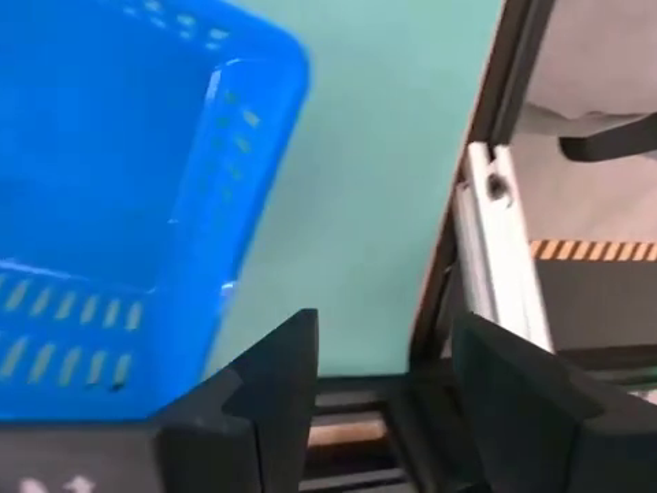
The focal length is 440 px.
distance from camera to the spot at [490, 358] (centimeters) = 8
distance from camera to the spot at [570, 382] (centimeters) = 7
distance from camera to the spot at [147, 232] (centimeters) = 17
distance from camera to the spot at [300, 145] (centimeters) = 17
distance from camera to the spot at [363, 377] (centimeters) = 23
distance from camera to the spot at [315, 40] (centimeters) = 15
